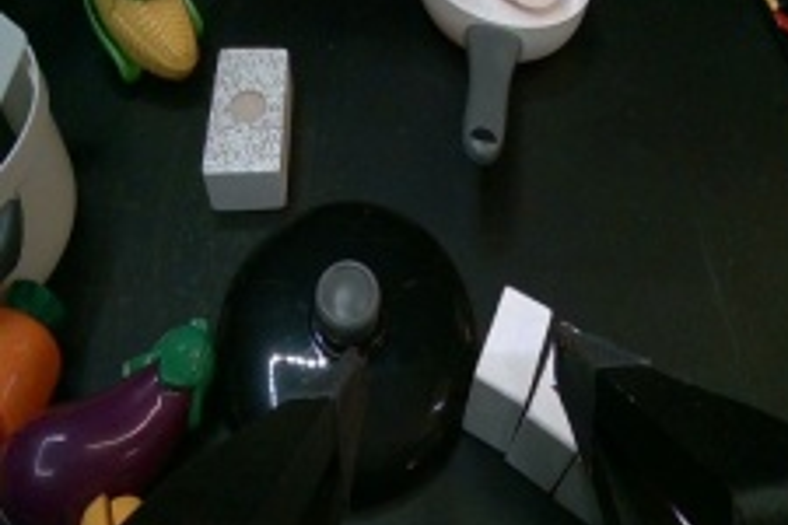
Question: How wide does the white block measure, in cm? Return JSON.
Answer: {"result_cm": 3.9}

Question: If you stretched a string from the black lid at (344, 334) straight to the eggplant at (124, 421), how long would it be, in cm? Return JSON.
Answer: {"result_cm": 7.8}

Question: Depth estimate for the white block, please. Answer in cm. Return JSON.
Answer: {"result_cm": 27.1}

